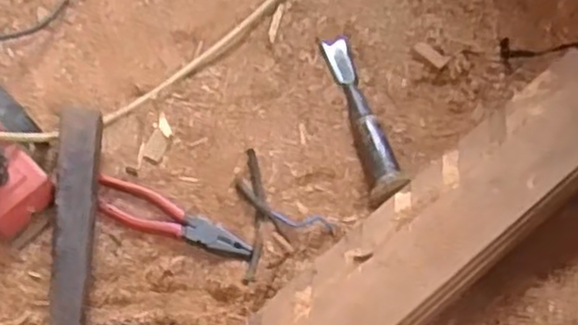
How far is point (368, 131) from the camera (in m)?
0.789
